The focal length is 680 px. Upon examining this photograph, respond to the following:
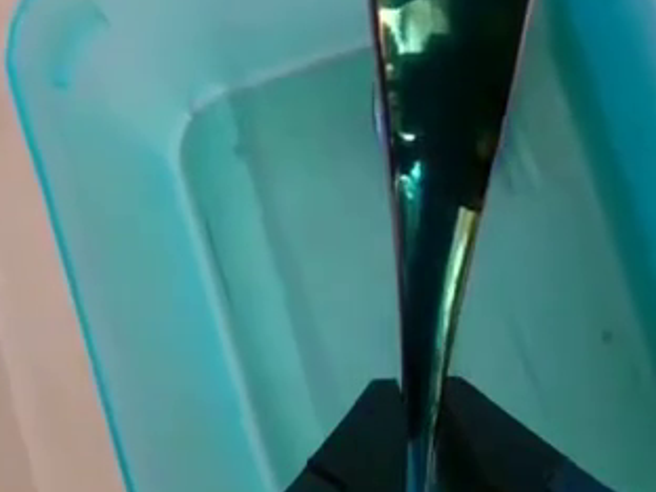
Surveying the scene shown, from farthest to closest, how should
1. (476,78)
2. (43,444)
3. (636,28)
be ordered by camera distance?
1. (43,444)
2. (636,28)
3. (476,78)

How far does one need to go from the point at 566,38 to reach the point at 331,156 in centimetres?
7.1

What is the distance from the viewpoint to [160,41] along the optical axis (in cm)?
21.0

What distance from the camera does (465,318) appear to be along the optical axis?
0.188 meters

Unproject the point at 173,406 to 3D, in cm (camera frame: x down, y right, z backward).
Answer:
(4.7, -4.5, -19.8)

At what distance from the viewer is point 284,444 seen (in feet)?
0.630

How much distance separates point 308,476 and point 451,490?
20 mm

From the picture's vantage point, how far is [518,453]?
7.5 centimetres

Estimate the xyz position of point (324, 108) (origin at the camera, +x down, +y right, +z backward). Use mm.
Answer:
(-39, -1, -200)

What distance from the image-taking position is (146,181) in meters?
0.206

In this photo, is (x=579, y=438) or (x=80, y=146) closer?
(x=579, y=438)

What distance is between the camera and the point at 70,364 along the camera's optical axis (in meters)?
0.204

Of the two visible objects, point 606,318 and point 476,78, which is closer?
point 476,78

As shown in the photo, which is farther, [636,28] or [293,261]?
[293,261]

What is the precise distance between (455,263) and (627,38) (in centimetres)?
9.6

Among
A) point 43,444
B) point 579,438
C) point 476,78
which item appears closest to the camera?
point 476,78

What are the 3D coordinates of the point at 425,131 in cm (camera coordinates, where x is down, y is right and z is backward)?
(-1.3, 1.2, -8.1)

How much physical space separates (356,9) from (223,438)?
0.425ft

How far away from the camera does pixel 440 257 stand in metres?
0.086

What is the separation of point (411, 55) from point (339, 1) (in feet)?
0.439

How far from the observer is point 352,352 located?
19.2 cm

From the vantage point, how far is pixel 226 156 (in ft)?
0.667

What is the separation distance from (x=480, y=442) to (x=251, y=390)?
0.125 metres
